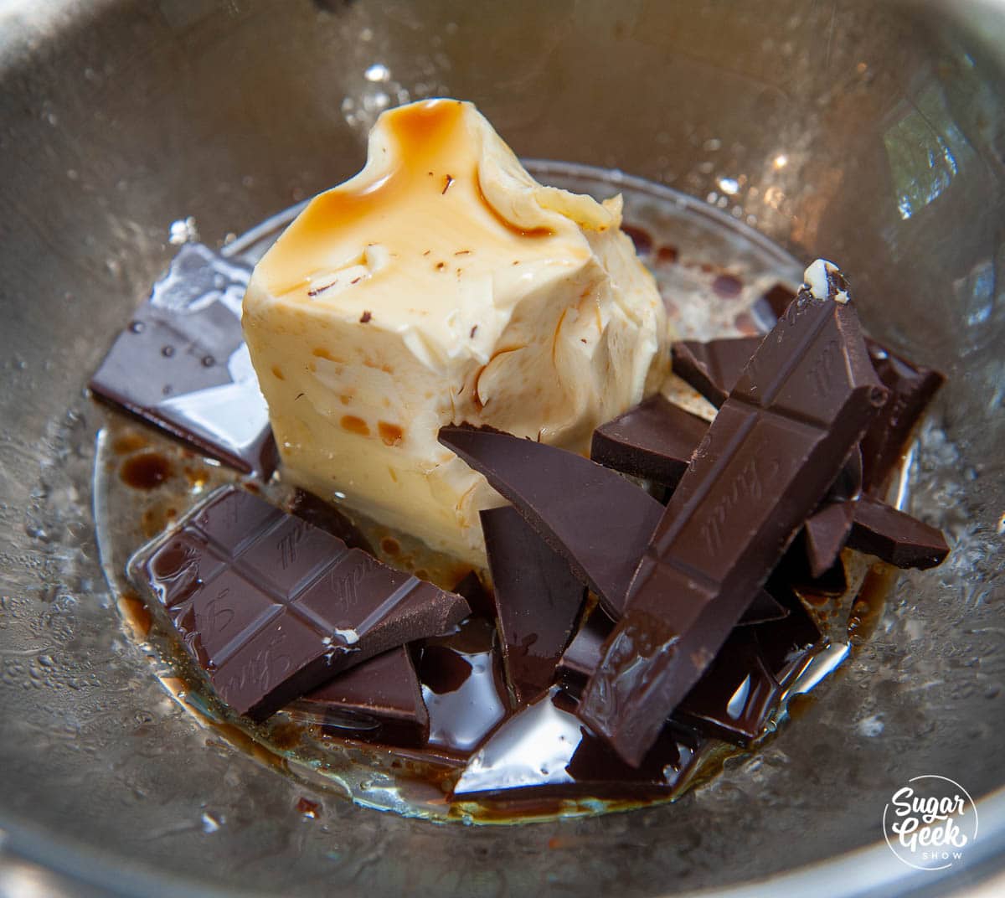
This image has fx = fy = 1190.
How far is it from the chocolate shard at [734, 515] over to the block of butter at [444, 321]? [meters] 0.059 m
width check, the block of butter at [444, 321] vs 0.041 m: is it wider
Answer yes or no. yes
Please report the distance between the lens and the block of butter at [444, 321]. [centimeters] 20.4 cm
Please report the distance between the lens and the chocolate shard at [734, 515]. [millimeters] 192 mm
